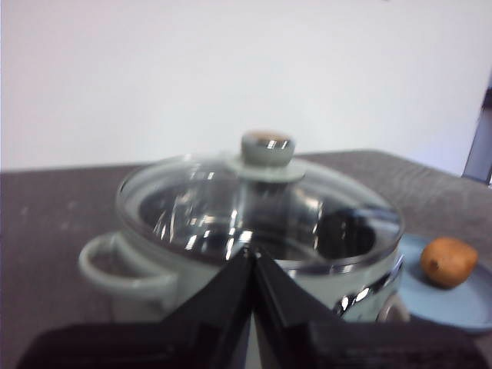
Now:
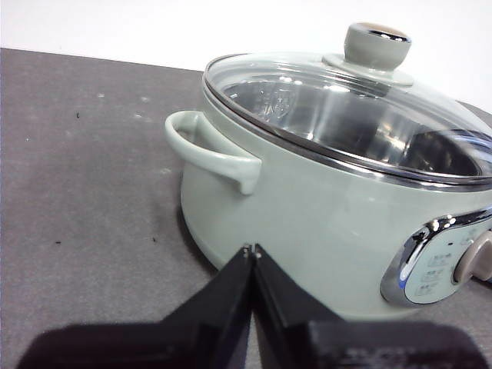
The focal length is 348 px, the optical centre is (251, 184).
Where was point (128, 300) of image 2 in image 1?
out of view
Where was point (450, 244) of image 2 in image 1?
[360, 315]
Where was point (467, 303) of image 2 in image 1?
hidden
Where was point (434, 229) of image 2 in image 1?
[344, 306]
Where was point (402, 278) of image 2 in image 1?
hidden
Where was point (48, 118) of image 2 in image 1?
out of view
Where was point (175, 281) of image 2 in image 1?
out of view
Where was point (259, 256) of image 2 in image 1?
on the gripper
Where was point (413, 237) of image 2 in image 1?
hidden
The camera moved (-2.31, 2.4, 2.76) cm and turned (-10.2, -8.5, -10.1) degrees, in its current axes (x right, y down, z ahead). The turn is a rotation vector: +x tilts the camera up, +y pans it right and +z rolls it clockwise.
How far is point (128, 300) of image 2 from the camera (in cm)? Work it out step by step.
In image 1: out of view, so can't triangulate
Estimated depth ≈ 24.6 cm
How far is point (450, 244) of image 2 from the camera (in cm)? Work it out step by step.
In image 1: (360, 315)
Lens distortion: small
Corrected for the turn = (360, 315) rotated by (10.2, 8.5, 10.1) degrees = (392, 274)
Shift in x = 392 - 450 = -58 px
Pixels from centre = 392 - 251 = 141 px
Depth = (focal length * move right - pixels from centre * move ahead) / shift = (348 * (-2.31) - 141 * 2.76) / (-58) = (-803.88 - 389.16) / (-58) = -1193.04 / (-58) = 20.6 cm
